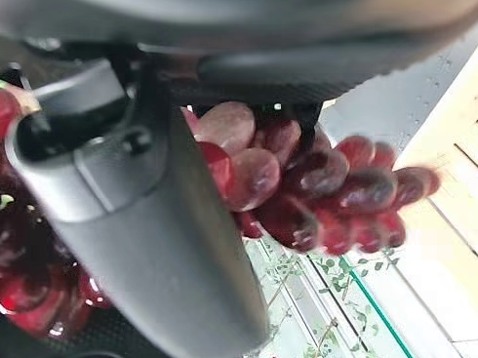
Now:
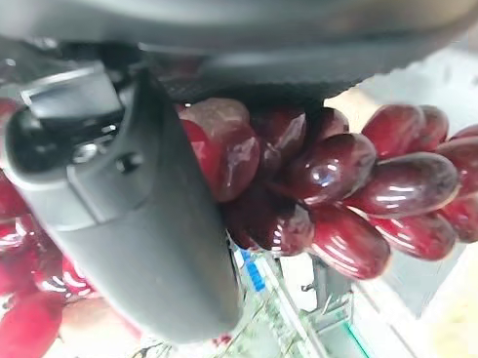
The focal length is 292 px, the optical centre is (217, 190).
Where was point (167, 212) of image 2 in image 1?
moved
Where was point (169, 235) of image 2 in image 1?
moved
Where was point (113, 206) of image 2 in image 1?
moved
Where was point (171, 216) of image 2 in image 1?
moved
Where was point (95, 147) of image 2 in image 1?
moved
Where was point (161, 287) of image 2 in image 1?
moved
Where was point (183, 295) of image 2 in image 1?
moved
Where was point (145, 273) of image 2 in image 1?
moved
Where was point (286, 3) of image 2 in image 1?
on the gripper
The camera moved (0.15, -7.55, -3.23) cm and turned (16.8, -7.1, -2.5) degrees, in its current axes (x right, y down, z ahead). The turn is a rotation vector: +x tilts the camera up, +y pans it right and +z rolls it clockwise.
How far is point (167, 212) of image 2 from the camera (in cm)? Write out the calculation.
Match in image 1: it moved, so can't triangulate
Estimated depth ≈ 6.0 cm
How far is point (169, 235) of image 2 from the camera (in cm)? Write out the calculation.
Match in image 1: it moved, so can't triangulate
Estimated depth ≈ 6.2 cm
